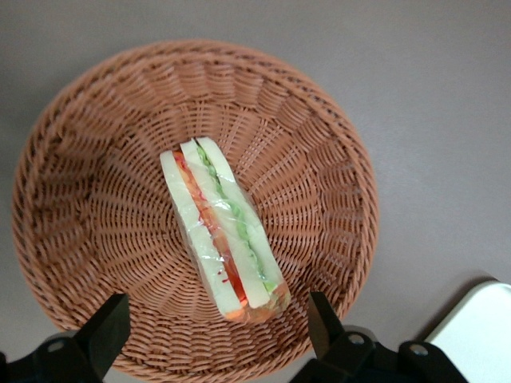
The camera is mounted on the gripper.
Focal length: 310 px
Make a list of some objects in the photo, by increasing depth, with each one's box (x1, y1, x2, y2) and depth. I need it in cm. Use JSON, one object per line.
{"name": "wrapped sandwich", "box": [160, 137, 290, 322], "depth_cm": 19.3}
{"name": "brown wicker basket", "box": [13, 41, 378, 382], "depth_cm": 28.4}
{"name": "white plastic object", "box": [426, 281, 511, 383], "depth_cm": 35.4}

